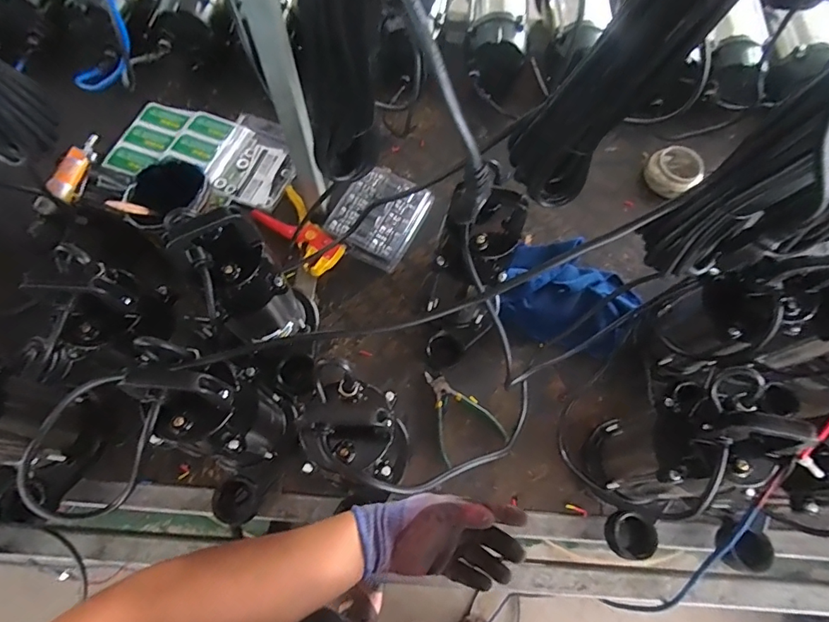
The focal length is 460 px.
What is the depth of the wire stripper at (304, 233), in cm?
76.9
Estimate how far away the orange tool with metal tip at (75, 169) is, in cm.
77.9
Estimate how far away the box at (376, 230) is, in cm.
79.6
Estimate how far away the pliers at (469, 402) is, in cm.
68.5
